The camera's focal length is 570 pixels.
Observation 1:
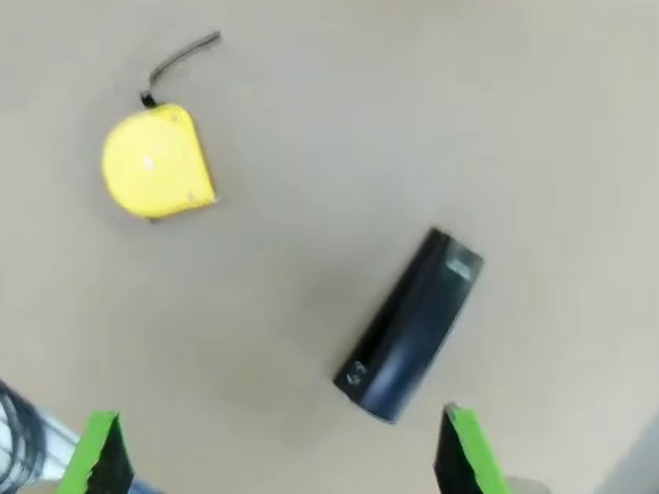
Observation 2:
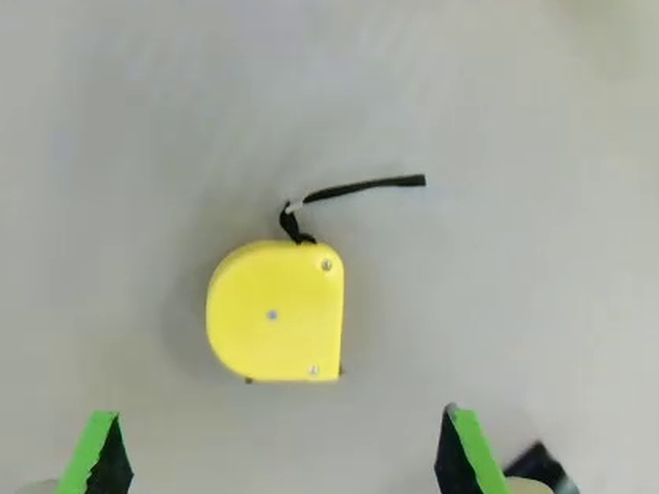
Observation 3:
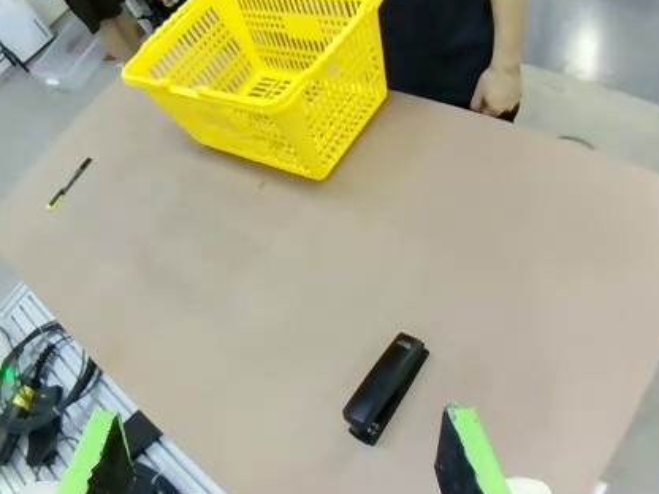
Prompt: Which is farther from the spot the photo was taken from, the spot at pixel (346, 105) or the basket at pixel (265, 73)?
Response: the basket at pixel (265, 73)

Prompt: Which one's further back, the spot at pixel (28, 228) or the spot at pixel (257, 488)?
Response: the spot at pixel (28, 228)

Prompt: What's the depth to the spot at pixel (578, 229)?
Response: 63.5 cm

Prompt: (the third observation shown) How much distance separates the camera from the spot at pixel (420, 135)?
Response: 79.6 cm

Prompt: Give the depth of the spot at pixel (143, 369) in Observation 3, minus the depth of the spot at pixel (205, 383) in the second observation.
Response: 47.2 cm

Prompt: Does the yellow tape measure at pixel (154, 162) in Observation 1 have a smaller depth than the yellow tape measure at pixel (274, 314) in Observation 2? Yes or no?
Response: no

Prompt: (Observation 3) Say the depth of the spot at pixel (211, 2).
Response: 88.6 cm

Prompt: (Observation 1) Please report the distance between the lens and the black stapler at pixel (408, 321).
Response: 32.7 cm

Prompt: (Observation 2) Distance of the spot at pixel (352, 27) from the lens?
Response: 23.5 cm

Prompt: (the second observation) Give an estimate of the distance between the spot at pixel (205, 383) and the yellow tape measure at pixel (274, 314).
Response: 5.5 cm

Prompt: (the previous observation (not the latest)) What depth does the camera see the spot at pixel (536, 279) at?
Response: 27.8 cm

